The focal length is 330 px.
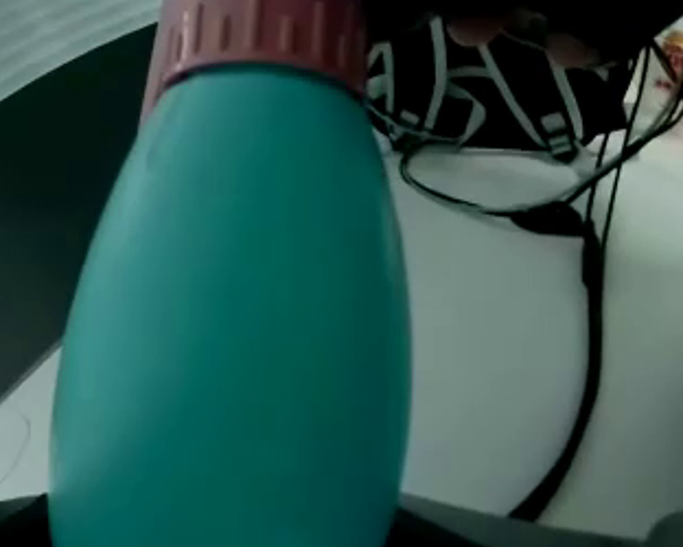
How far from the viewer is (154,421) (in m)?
0.04

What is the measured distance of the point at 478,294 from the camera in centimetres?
26.0

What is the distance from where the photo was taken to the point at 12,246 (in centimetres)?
21.8

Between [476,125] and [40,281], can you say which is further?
[476,125]

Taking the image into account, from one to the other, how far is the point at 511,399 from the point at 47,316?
0.42 m

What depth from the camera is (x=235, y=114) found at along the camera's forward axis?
0.06 meters

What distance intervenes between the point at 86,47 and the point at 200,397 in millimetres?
453

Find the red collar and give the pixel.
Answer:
(259, 20)

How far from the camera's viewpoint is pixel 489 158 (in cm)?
42.1

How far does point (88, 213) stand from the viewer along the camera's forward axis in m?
0.29

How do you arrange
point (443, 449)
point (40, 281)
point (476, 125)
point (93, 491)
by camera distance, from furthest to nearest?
point (476, 125)
point (40, 281)
point (443, 449)
point (93, 491)

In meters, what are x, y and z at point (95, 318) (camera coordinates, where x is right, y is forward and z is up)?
(-0.042, 0.046, -0.007)

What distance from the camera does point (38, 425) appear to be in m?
0.20

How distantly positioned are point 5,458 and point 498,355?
0.43m

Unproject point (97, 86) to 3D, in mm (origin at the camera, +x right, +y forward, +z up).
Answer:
(-233, 270, 215)

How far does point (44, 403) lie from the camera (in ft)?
0.71

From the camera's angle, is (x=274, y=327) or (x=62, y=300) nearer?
(x=274, y=327)

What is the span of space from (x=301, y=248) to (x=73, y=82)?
37.2 cm
